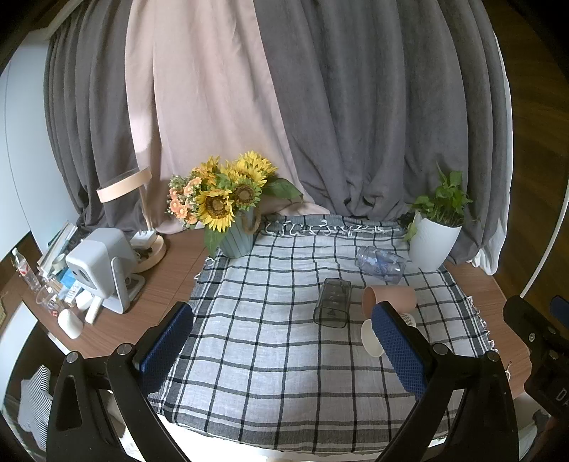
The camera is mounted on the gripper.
The spot at (237, 74) is how far from the spot at (222, 341)?
A: 49.9 inches
B: 202.2 inches
C: 24.8 inches
D: 100.5 inches
C: 24.8 inches
Is the spot at (236, 386) nearer the camera than the spot at (222, 341), or is it the reverse?
A: the spot at (222, 341)
B: the spot at (236, 386)
B: the spot at (236, 386)
Is the distance from the camera to the spot at (237, 74) smaller than the distance from the camera to the spot at (363, 180)?
A: No
B: Yes
B: Yes
